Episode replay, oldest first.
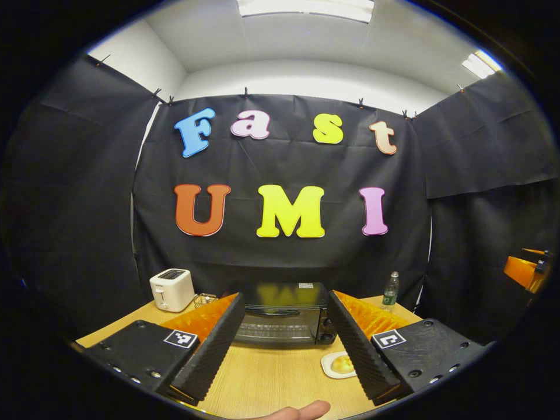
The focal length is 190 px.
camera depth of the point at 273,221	83.4 centimetres
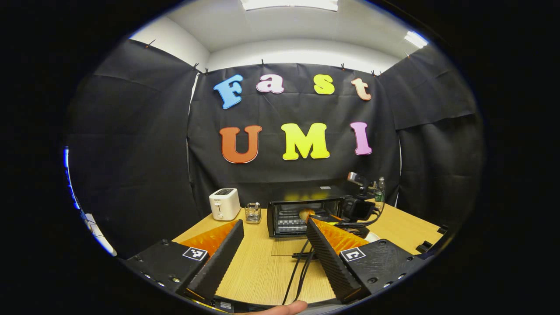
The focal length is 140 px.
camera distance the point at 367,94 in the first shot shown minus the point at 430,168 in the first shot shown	17.5 centimetres
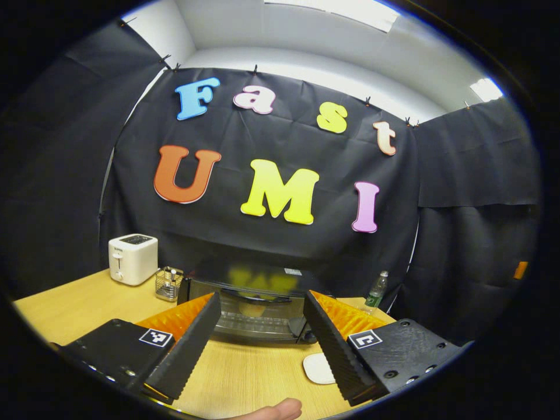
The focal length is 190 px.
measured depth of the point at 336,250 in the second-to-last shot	7.6 centimetres
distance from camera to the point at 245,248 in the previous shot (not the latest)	38.5 centimetres
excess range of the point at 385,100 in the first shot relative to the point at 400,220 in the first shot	12.6 centimetres
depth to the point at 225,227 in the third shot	72.3 centimetres
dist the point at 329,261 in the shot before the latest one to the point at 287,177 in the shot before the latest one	80.7 centimetres
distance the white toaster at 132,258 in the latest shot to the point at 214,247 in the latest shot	35.2 centimetres
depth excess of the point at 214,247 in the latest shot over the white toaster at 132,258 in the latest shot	31.4 centimetres
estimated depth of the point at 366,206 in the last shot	82.6 centimetres
